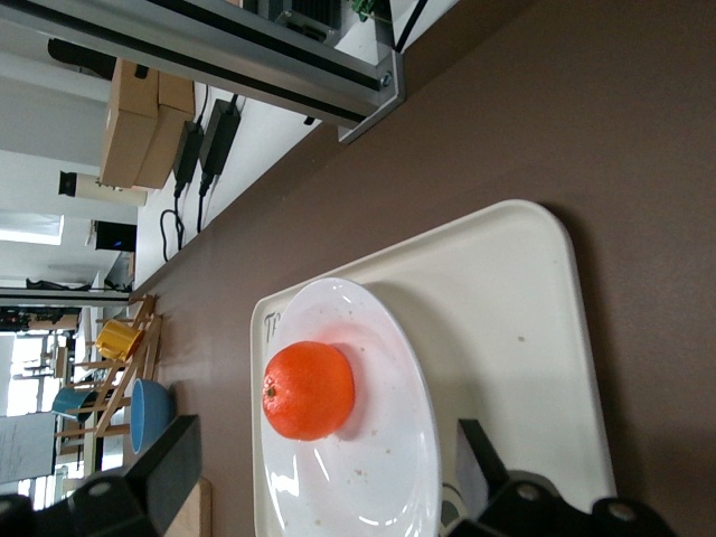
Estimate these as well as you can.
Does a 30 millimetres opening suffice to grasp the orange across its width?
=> no
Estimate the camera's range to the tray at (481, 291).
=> 247 millimetres
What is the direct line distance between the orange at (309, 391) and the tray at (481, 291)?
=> 134 millimetres
